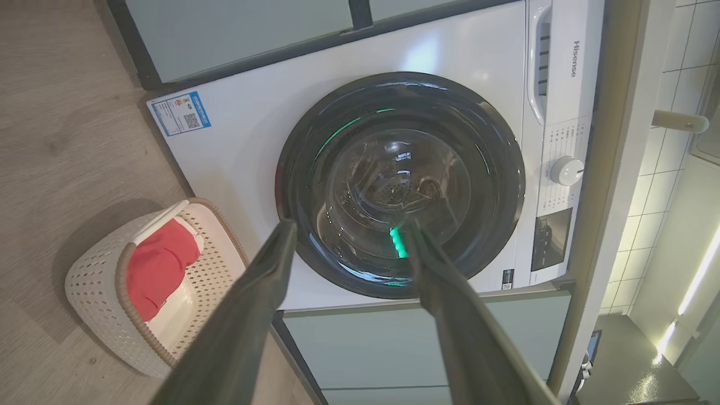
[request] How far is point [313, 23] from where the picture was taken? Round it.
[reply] 45 cm
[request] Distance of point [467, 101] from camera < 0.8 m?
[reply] yep
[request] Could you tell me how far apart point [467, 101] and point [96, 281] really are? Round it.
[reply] 59 cm
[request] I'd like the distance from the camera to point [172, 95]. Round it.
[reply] 53 cm
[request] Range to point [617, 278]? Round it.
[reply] 137 cm
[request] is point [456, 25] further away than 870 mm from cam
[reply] nope
